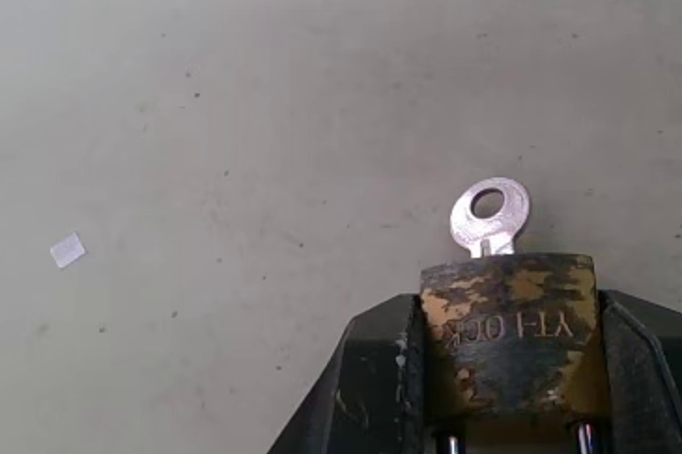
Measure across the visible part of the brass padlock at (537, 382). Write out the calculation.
True size ≈ 2.1 cm
Edges: (429, 387), (606, 379)
Size in pixels = √((606 - 429)² + (387 - 379)²) = 177 px
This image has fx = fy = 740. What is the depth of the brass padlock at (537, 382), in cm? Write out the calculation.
Depth = focal length × true size / size in pixels = 740 × 2.1 / 177 = 8.8 cm
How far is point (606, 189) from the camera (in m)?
0.112
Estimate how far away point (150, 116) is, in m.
0.129
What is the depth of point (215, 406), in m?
0.101
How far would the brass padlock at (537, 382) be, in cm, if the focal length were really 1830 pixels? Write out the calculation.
Depth = focal length × true size / size in pixels = 1830 × 2.1 / 177 = 21.7 cm
